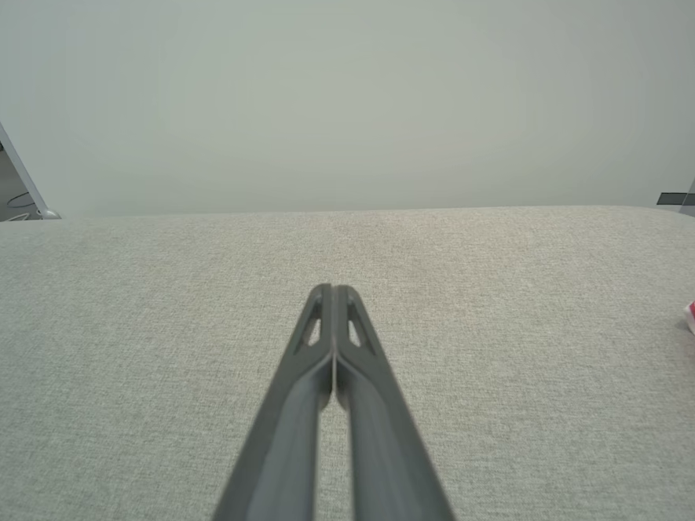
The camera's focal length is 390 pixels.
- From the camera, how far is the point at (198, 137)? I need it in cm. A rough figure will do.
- about 65 cm
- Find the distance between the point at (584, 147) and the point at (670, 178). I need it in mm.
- about 134 mm
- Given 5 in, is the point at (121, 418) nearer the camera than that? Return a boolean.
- false
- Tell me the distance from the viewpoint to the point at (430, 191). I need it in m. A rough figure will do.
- about 0.64 m
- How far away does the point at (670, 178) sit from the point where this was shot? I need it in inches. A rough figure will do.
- about 22 in
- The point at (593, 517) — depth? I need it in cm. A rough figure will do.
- about 18 cm
